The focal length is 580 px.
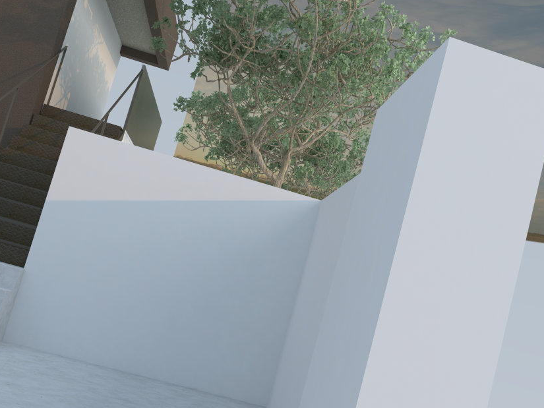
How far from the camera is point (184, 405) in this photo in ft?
16.4

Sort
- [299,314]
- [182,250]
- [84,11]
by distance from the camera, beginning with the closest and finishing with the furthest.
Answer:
[299,314] < [182,250] < [84,11]

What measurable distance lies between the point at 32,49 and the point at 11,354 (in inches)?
186

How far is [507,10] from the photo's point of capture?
19521 millimetres

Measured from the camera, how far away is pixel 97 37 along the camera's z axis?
10.2 metres

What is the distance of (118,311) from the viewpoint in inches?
231

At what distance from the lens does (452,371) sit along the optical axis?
6.89 ft

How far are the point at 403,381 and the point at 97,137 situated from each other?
4.79 m

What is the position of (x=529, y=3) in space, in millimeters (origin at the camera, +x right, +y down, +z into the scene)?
(8403, -6529, 19273)

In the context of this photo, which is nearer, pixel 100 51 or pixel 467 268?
pixel 467 268

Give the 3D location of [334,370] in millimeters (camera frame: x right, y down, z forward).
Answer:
(273, 723, 2487)

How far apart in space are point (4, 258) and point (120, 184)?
1.40 meters

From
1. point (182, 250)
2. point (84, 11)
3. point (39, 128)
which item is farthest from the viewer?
point (84, 11)

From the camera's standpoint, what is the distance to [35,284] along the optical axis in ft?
19.1

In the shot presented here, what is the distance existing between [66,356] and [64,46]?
4.92m

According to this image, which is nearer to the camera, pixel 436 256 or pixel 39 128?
pixel 436 256

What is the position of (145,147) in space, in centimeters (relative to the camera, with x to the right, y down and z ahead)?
(-233, -103, 1088)

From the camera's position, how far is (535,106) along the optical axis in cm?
227

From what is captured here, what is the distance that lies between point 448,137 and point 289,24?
19.7 feet

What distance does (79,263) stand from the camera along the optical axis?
5.90 metres

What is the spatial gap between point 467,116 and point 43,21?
24.9ft

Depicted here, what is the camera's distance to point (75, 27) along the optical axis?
8.99 meters
